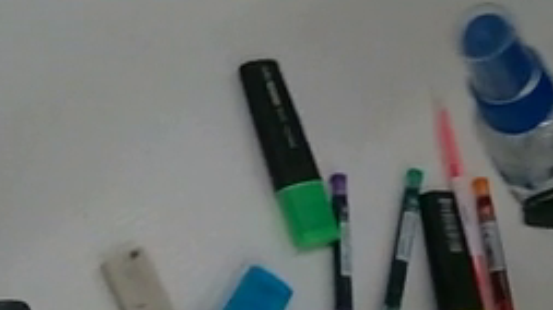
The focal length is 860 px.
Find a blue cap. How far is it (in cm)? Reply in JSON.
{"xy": [256, 304], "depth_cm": 40.8}
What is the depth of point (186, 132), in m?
0.43
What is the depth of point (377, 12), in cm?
51.9
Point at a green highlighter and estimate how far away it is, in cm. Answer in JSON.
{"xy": [296, 180], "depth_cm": 43.9}
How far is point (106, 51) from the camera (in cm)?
42.5
